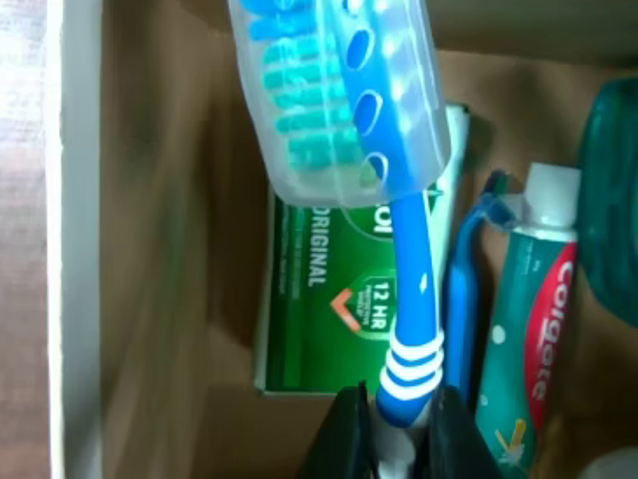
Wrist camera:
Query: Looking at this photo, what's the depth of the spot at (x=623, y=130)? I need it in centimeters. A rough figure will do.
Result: 15cm or so.
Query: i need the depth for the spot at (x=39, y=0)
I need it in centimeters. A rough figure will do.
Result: Close to 18cm.
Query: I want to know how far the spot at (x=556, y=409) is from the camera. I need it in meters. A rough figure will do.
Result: That's 0.20m.
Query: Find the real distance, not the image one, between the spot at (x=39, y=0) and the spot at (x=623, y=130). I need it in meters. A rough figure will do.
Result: 0.18m
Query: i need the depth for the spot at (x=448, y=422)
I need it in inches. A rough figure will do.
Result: I'd say 3in.
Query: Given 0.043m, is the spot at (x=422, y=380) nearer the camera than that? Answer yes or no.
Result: No.
